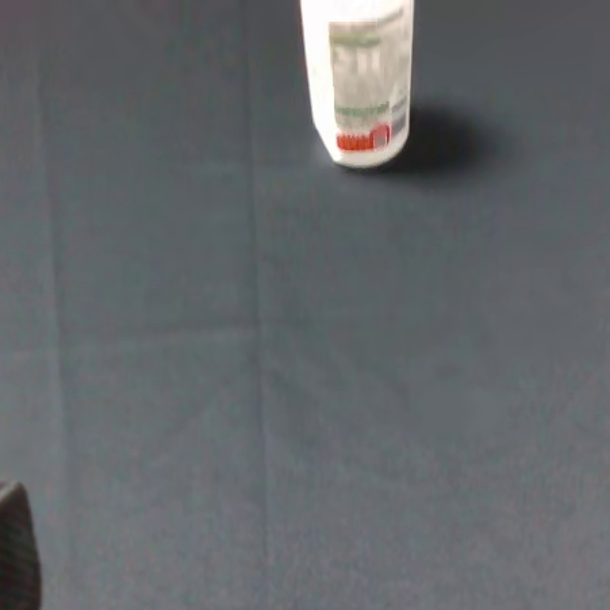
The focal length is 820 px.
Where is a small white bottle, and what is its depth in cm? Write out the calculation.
Pixel: (356, 39)
Edge pixels: (309, 83), (410, 83)
Span in pixels = 410 - 309 = 101 px
Real span ≈ 5.3 cm
Distance from the camera = focal length × real span / span in pixels = 820 × 5.3 / 101 = 43.0 cm
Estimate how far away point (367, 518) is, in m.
0.38
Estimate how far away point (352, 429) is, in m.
0.40
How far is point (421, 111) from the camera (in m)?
0.48
